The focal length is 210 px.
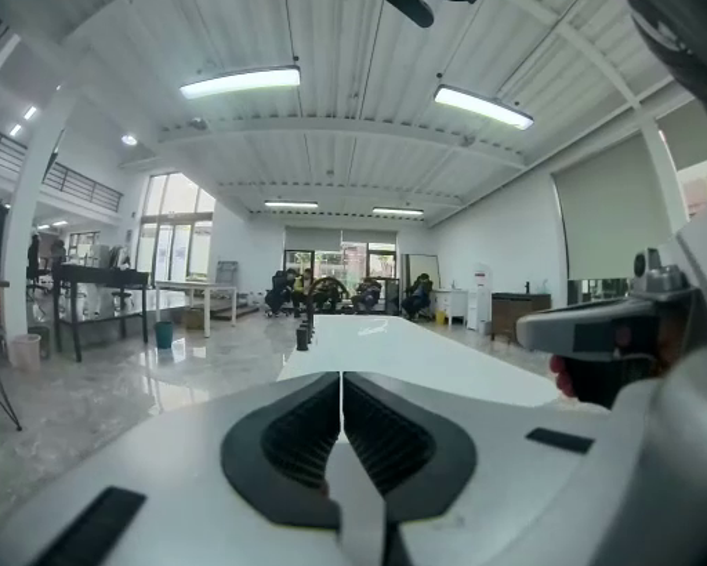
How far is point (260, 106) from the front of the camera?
1.919 metres

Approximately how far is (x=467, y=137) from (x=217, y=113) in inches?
128.97

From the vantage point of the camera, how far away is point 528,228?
3075mm

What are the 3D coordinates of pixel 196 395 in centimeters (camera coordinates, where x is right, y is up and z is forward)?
(-117.2, -88.8, 125.8)

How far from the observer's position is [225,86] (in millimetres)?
1251

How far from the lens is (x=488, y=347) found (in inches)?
116.36

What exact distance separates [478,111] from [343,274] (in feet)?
15.976

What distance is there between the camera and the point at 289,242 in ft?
18.596

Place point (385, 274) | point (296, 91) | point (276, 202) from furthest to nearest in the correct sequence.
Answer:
point (385, 274) > point (276, 202) > point (296, 91)

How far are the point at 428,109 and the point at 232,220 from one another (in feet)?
18.292

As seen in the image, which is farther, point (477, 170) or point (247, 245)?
point (247, 245)

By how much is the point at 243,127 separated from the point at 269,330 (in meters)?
3.269

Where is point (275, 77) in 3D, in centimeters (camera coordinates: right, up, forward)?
(-66.7, 181.8, 128.3)

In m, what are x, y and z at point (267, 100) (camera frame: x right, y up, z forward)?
(-0.999, 2.171, 1.829)

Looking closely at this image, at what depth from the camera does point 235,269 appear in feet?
17.851

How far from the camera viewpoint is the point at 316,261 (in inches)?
229.04

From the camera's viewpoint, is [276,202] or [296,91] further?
[276,202]

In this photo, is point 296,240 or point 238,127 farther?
point 296,240

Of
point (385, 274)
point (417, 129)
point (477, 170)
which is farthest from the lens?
point (385, 274)

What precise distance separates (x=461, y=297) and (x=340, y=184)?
12.820ft

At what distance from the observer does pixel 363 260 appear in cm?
600.5

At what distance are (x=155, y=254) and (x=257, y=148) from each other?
5.581 meters

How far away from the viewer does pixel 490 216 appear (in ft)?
12.877
